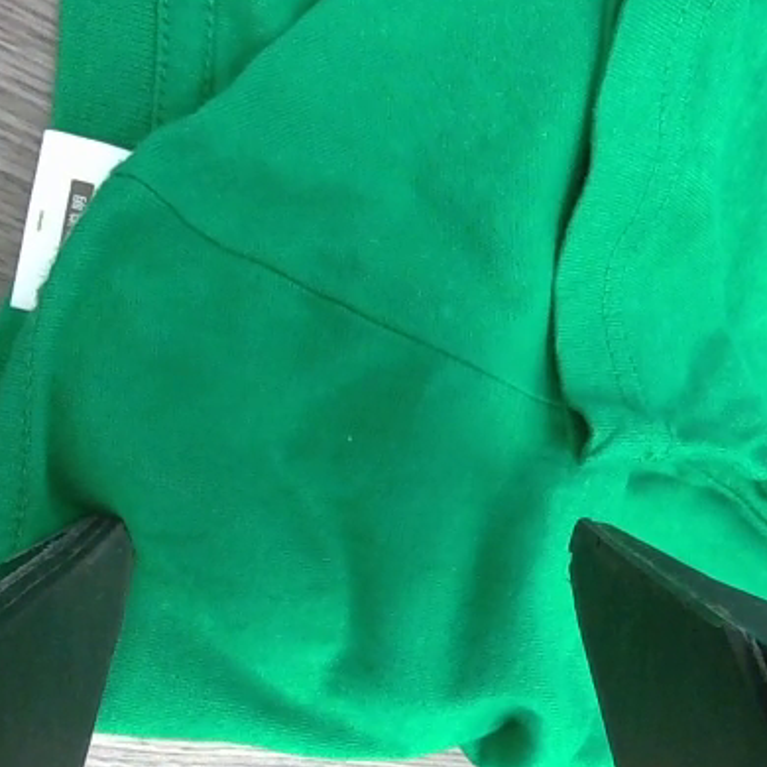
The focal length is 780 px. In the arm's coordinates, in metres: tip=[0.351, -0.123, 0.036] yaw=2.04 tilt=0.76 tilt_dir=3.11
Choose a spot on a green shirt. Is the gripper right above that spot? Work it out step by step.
Green shirt: at (461, 262)
Going straight down, the gripper lands at: (310, 509)
Gap right in the picture ≈ 0.034 m
Gap up in the picture ≈ 0.052 m
Picture right, in the arm's axes = (cos(yaw), sin(yaw)) = (cos(2.04), sin(2.04)) = (-0.452, 0.892)
Picture up, in the arm's axes = (-sin(yaw), cos(yaw)) = (-0.892, -0.452)
Move = gap right * picture right + gap up * picture up = 0.034 * (-0.452, 0.892) + 0.052 * (-0.892, -0.452) = (-0.062, 0.007) m
New position = tip + move = (0.351, -0.123) + (-0.062, 0.007) = (0.289, -0.116) m
Length of the move = sqrt((-0.062)^2 + 0.007^2) = 0.062 m
Lined up (within 0.02 m)? 0.062 >= 0.02, so no
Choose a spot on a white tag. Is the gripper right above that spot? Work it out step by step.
White tag: at (75, 164)
Going straight down, the gripper lands at: (310, 509)
Gap right in the picture ≈ -0.043 m
Gap up in the picture ≈ 0.069 m
Picture right, in the arm's axes = (cos(yaw), sin(yaw)) = (cos(2.04), sin(2.04)) = (-0.452, 0.892)
Picture up, in the arm's axes = (-sin(yaw), cos(yaw)) = (-0.892, -0.452)
Move = gap right * picture right + gap up * picture up = -0.043 * (-0.452, 0.892) + 0.069 * (-0.892, -0.452) = (-0.042, -0.070) m
New position = tip + move = (0.351, -0.123) + (-0.042, -0.070) = (0.309, -0.193) m
Length of the move = sqrt((-0.042)^2 + (-0.070)^2) = 0.082 m
Lined up (within 0.02 m)? 0.082 >= 0.02, so no
